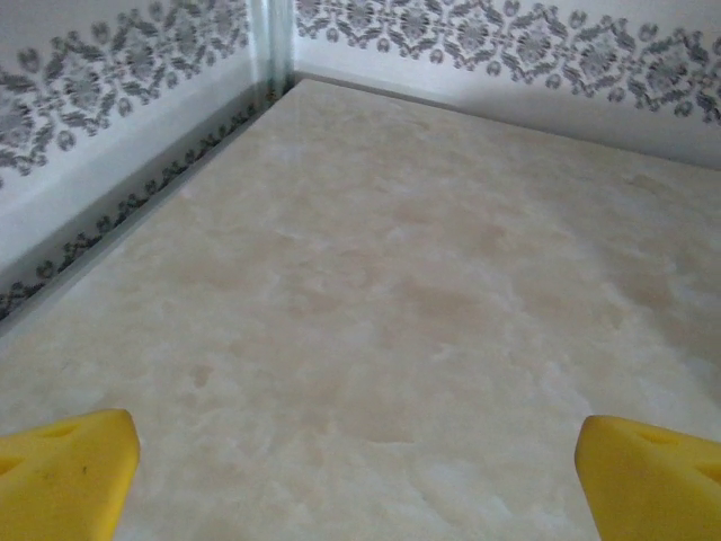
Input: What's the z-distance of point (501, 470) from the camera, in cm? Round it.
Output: Roughly 21 cm.
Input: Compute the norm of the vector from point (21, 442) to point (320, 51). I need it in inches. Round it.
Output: Roughly 20 in in a straight line.
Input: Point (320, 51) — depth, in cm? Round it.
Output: Estimated at 50 cm.
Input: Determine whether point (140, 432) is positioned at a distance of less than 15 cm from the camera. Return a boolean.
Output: false
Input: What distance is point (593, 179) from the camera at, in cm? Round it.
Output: 39 cm from the camera.
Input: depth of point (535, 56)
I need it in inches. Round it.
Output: The camera is 17 in from point (535, 56).
